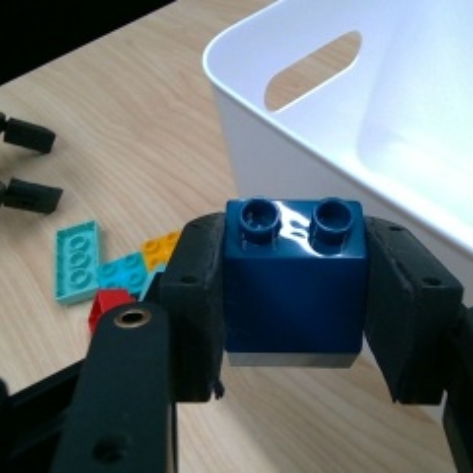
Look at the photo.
**Judging by depth from the camera, is the dark blue block seen at column 294, row 241 closer or farther than the blue brick seen at column 75, row 243?**
Closer.

**The dark blue block seen at column 294, row 241 is the target. Which way does the blue brick seen at column 75, row 243 have to move in the image to reach it, right or left?**
Right.

**Is the gripper opening of 2 centimeters too narrow to fit around the blue brick seen at column 75, row 243?**
Yep.

